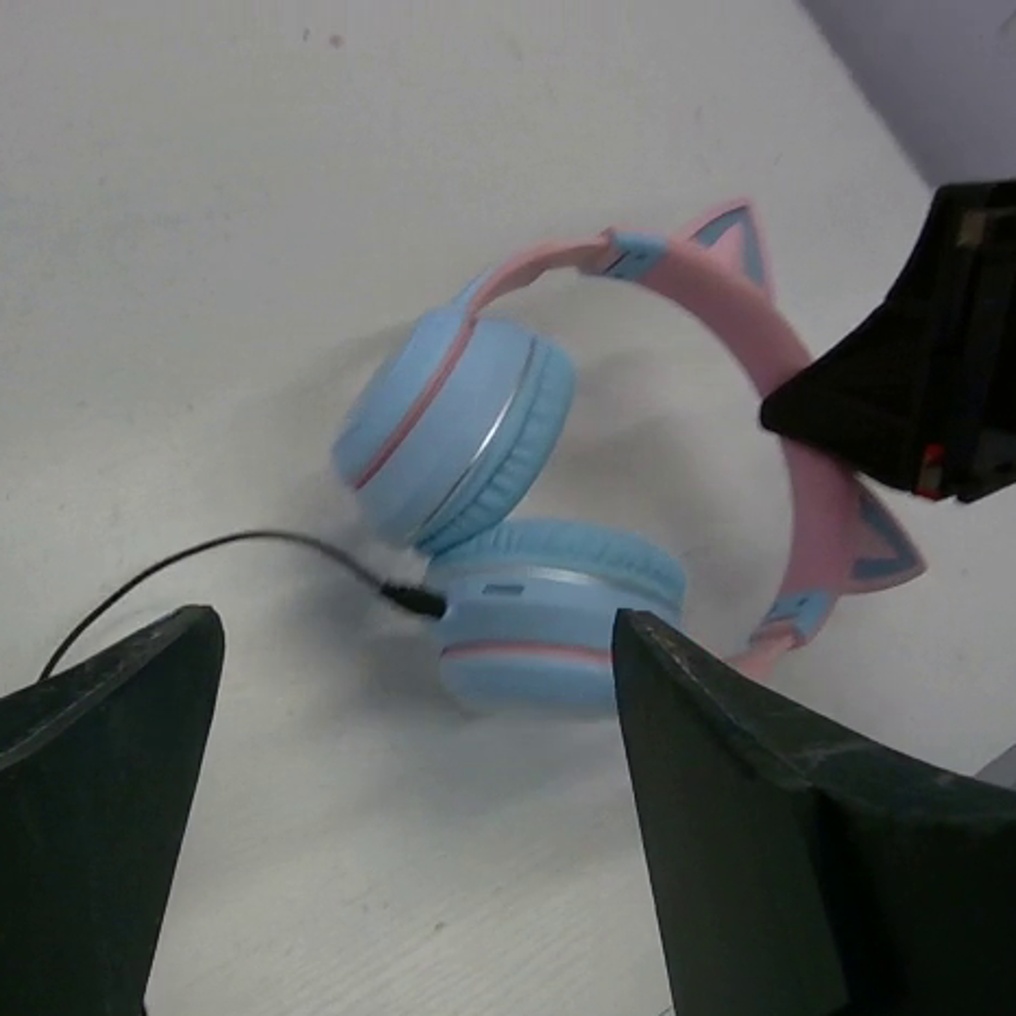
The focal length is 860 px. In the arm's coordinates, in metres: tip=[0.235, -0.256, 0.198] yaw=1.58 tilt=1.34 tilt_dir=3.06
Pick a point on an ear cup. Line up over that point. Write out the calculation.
Ear cup: at (535, 589)
Where the gripper would land: (247, 784)
Error right in the image ≈ 0.063 m
Error up in the image ≈ 0.044 m
Image right, in the arm's axes = (cos(yaw), sin(yaw)) = (cos(1.58), sin(1.58)) = (-0.009, 1.000)
Image up, in the arm's axes = (-sin(yaw), cos(yaw)) = (-1.000, -0.009)
Move = error right × image right + error up × image up = 0.063 × (-0.009, 1.000) + 0.044 × (-1.000, -0.009) = (-0.045, 0.063) m
New position = tip + move = (0.235, -0.256) + (-0.045, 0.063) = (0.190, -0.193) m
Length of the move = √((-0.045)² + 0.063²) = 0.077 m
Lined up before the move (within 0.02 m)? 0.077 ≥ 0.02, so no
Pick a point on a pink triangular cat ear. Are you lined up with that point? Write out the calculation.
Pink triangular cat ear: at (888, 557)
Where the gripper would land: (247, 784)
Error right in the image ≈ 0.234 m
Error up in the image ≈ 0.091 m
Image right, in the arm's axes = (cos(yaw), sin(yaw)) = (cos(1.58), sin(1.58)) = (-0.009, 1.000)
Image up, in the arm's axes = (-sin(yaw), cos(yaw)) = (-1.000, -0.009)
Move = error right × image right + error up × image up = 0.234 × (-0.009, 1.000) + 0.091 × (-1.000, -0.009) = (-0.093, 0.233) m
New position = tip + move = (0.235, -0.256) + (-0.093, 0.233) = (0.142, -0.023) m
Length of the move = √((-0.093)² + 0.233²) = 0.251 m
Lined up (within 0.02 m)? 0.251 ≥ 0.02, so no
